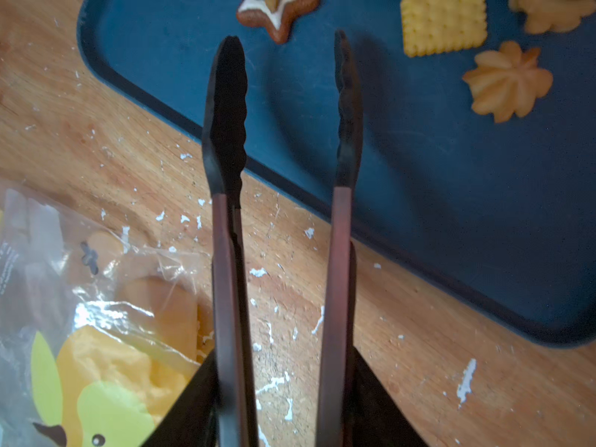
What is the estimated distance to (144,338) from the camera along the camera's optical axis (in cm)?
14.2

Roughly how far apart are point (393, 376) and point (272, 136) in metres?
0.17

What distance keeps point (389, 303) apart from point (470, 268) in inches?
2.18

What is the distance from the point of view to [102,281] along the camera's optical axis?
0.589 ft

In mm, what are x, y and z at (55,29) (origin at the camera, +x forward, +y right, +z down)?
(173, -182, -136)

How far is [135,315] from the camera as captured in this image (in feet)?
0.47

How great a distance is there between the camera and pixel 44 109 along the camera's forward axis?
6.94 inches

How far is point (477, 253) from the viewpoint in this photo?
168 mm

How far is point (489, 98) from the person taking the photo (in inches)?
6.10

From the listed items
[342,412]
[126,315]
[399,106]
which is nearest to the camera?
[342,412]

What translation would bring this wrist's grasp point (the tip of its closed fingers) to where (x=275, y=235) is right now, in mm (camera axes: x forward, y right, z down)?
(80, -12, -41)

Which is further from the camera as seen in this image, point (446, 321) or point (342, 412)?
point (446, 321)

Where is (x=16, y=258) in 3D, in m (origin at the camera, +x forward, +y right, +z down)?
(0.149, -0.179, 0.021)

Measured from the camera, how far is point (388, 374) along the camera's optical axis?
17.8 centimetres

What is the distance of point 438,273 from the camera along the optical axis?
0.17 meters

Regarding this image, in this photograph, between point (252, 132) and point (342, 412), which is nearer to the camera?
point (342, 412)

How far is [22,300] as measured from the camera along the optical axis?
0.14m

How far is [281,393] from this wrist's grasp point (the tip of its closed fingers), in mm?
107

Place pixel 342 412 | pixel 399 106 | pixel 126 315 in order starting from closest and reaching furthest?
pixel 342 412, pixel 126 315, pixel 399 106

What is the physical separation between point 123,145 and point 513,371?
306 millimetres

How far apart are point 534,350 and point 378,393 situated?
170 mm

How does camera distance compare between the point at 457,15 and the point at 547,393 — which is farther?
the point at 547,393

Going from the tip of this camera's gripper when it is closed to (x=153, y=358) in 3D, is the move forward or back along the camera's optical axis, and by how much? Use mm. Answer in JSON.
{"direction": "forward", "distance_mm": 45}

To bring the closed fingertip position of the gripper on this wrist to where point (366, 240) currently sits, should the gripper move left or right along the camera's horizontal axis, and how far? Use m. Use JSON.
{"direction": "right", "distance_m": 0.048}

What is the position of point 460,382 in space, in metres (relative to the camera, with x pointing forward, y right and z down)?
(0.177, 0.109, 0.099)

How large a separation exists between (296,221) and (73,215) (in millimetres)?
158
